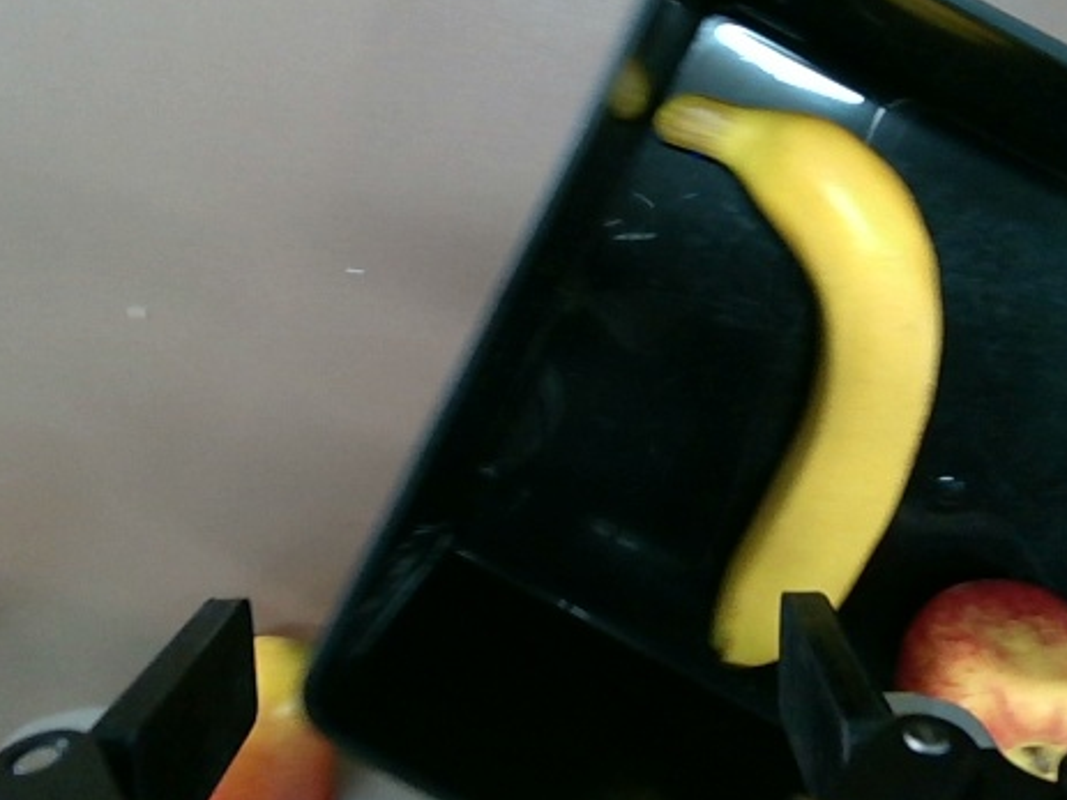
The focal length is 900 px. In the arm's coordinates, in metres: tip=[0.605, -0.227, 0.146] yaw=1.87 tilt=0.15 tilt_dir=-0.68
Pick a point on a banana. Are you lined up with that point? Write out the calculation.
Banana: at (849, 337)
Spot straight below the gripper: (605, 375)
Offset right in the image: about 0.077 m
Offset up in the image: about 0.023 m
Image right, in the arm's axes = (cos(yaw), sin(yaw)) = (cos(1.87), sin(1.87)) = (-0.295, 0.956)
Image up, in the arm's axes = (-sin(yaw), cos(yaw)) = (-0.956, -0.295)
Move = offset right * image right + offset up * image up = 0.077 * (-0.295, 0.956) + 0.023 * (-0.956, -0.295) = (-0.045, 0.067) m
Target = tip + move = (0.605, -0.227) + (-0.045, 0.067) = (0.560, -0.160) m
Distance to move = sqrt((-0.045)^2 + 0.067^2) = 0.081 m
Lined up (within 0.02 m)? 0.081 >= 0.02, so no
